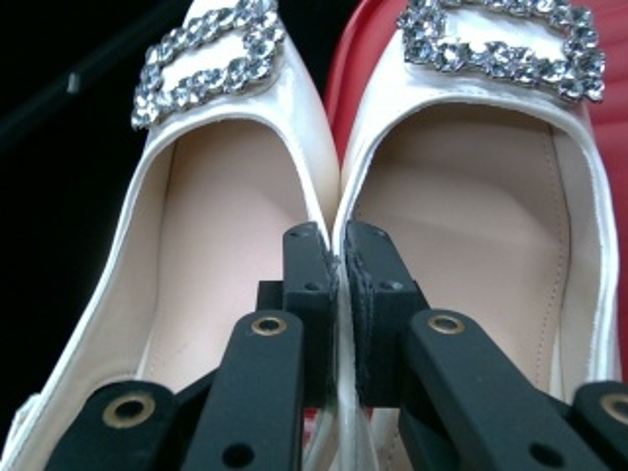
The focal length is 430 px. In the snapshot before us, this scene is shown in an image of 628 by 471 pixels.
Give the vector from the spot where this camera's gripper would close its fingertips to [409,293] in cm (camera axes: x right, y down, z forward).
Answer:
(1.3, 0.4, -3.4)

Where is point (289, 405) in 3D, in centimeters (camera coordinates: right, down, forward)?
(-0.3, 2.2, 5.5)

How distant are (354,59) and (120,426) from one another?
0.269m

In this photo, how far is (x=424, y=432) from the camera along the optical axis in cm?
7.0

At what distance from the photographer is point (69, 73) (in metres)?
0.829

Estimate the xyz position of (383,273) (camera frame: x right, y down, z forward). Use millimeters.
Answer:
(13, 7, 84)

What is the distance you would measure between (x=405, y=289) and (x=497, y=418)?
0.029m

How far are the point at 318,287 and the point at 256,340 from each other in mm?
18

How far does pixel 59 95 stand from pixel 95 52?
12.7 centimetres

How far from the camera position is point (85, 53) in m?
0.856

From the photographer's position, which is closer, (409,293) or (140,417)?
(140,417)

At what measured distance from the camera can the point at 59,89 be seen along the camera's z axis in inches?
32.06

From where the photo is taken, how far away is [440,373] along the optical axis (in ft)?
0.202

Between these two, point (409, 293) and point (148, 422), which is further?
point (409, 293)

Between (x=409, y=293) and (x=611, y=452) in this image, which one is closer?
(x=611, y=452)

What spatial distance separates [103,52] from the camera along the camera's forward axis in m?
0.876

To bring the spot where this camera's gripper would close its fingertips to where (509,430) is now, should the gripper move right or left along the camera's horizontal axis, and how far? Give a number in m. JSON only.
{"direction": "right", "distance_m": 0.019}

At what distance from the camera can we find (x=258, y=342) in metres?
0.067

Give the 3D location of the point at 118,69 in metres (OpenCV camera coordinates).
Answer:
(-0.422, -0.358, 0.900)

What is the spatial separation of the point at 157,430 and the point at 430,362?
4.0cm

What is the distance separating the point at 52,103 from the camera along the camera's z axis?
2.638ft

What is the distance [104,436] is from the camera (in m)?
0.051

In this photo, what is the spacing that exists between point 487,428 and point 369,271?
0.038 metres

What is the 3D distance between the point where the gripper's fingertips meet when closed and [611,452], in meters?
0.070
